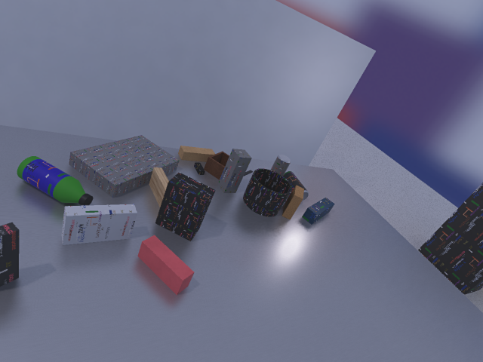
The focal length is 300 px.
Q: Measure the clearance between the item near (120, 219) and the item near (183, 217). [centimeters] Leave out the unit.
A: 7
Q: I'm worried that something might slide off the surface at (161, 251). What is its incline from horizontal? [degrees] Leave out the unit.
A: 0
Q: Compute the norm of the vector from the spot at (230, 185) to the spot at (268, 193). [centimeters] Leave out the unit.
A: 13
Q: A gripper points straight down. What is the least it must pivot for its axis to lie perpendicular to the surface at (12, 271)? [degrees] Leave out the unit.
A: 90
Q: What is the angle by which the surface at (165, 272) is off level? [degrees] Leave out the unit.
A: 90
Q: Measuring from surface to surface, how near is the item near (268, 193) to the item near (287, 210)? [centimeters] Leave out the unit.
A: 1
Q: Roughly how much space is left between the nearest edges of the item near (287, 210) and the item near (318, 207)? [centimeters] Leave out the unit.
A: 4
